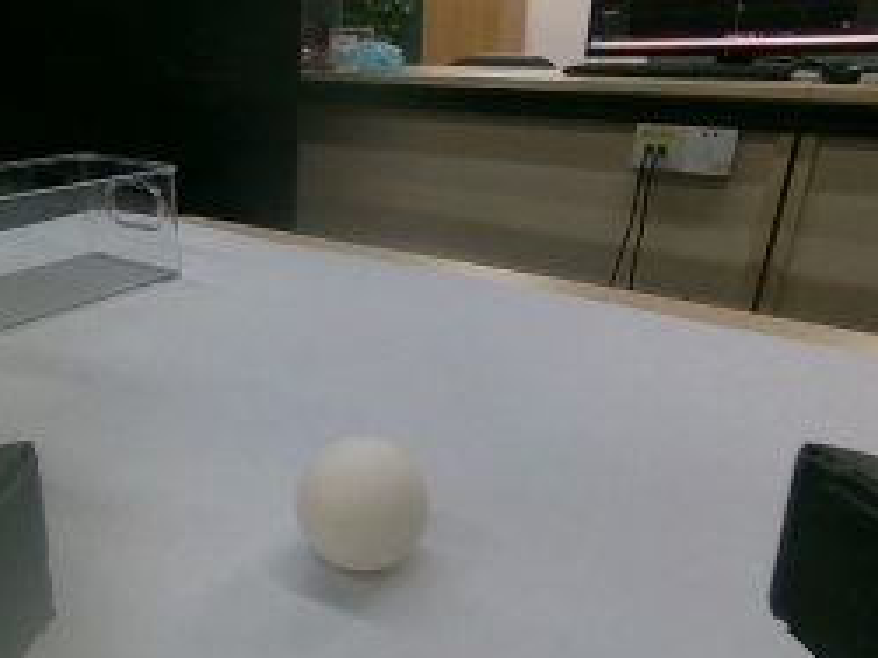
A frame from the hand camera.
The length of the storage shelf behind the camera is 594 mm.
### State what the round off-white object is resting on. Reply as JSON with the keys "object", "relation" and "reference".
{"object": "off-white ball", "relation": "on", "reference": "white table surface"}

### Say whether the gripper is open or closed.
open

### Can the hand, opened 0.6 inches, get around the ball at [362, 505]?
No

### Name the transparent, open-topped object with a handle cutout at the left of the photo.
a clear plastic bin

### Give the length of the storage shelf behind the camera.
594 mm

